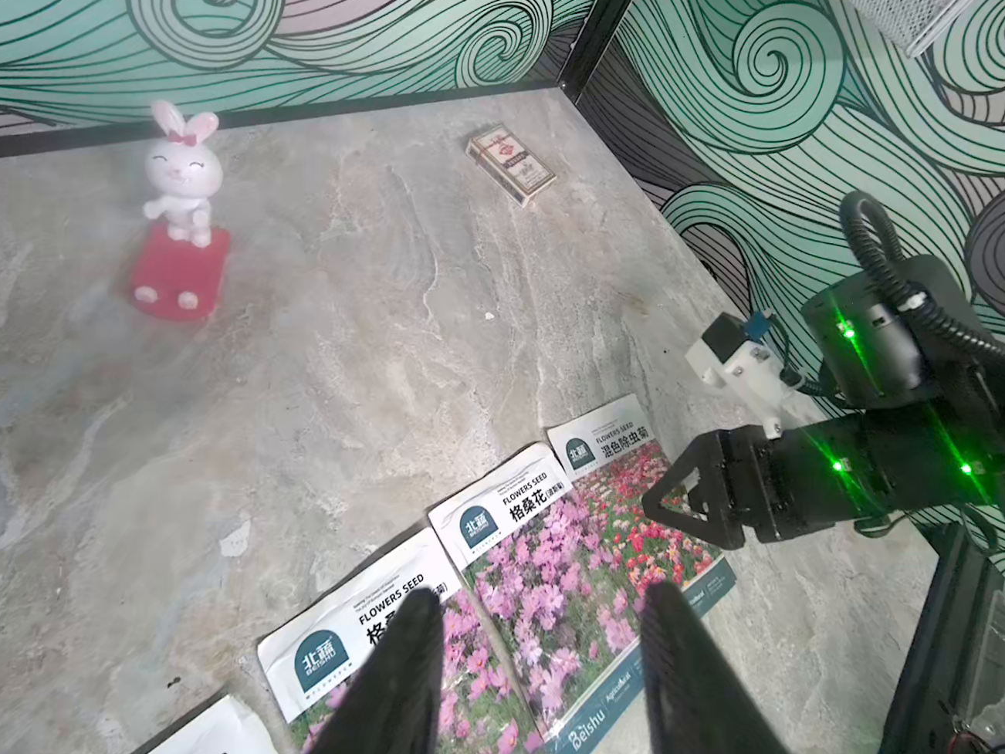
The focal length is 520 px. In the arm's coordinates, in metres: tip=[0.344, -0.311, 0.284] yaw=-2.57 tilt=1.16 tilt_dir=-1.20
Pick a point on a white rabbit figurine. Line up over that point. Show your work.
White rabbit figurine: at (183, 167)
Spot straight below the gripper: (344, 687)
Error right in the image ~ -0.163 m
Error up in the image ~ 0.249 m
Image right, in the arm's axes = (cos(yaw), sin(yaw)) = (cos(-2.57), sin(-2.57)) = (-0.841, -0.541)
Image up, in the arm's axes = (-sin(yaw), cos(yaw)) = (0.541, -0.841)
Move = error right * image right + error up * image up = -0.163 * (-0.841, -0.541) + 0.249 * (0.541, -0.841) = (0.272, -0.121) m
Target = tip + move = (0.344, -0.311) + (0.272, -0.121) = (0.616, -0.432) m
Length of the move = sqrt(0.272**2 + (-0.121)**2) = 0.298 m
Lined up before the move (within 0.02 m)? 0.298 >= 0.02, so no
